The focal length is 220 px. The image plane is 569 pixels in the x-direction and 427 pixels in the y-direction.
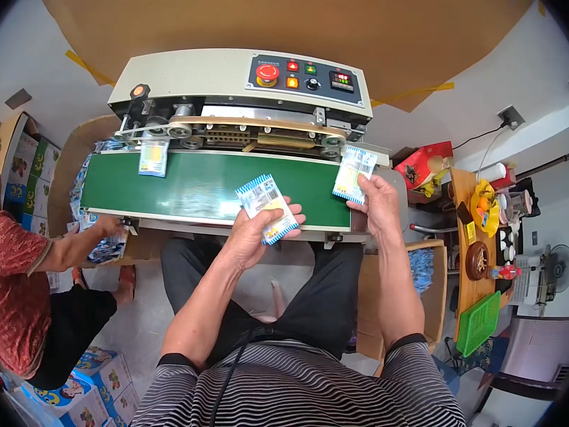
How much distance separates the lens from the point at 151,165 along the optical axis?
0.372 m

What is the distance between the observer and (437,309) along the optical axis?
62.0cm

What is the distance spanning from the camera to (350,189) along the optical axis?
415 mm

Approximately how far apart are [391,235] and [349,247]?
287 millimetres

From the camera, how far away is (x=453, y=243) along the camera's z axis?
1213mm

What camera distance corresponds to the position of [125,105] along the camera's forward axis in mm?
335

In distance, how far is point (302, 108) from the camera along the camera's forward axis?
1.197 ft

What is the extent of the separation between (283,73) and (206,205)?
0.973 feet

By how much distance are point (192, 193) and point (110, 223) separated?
0.443 m

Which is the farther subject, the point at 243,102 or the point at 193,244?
the point at 193,244

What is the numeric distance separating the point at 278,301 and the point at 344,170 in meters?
0.646

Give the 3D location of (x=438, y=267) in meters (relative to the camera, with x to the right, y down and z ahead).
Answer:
(0.582, 0.204, 0.652)

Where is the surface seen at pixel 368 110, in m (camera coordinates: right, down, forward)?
(0.167, -0.201, 0.374)

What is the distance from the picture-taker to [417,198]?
106.1 centimetres

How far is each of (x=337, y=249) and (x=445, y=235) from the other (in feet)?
3.674

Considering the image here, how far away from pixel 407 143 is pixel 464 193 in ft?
1.158

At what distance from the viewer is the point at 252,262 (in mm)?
361

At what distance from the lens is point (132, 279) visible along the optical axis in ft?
2.969

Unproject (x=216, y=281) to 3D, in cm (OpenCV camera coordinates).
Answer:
(-10.9, 10.9, 32.8)

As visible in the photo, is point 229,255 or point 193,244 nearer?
point 229,255
